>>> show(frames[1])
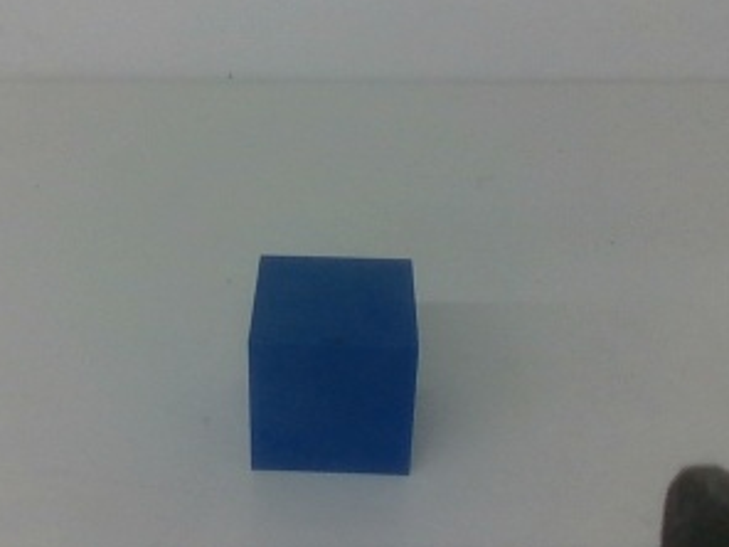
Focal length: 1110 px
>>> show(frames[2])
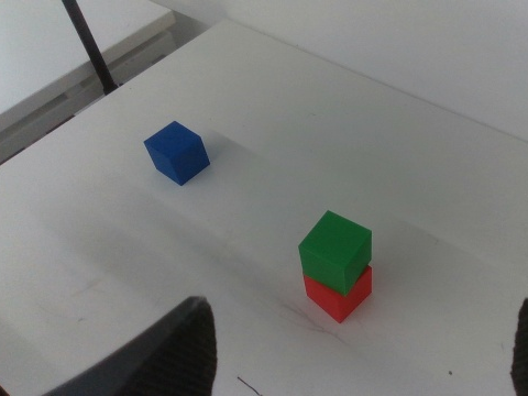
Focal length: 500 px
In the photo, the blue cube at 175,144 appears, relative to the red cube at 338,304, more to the left.
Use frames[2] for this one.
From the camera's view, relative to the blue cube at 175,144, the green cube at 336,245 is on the right.
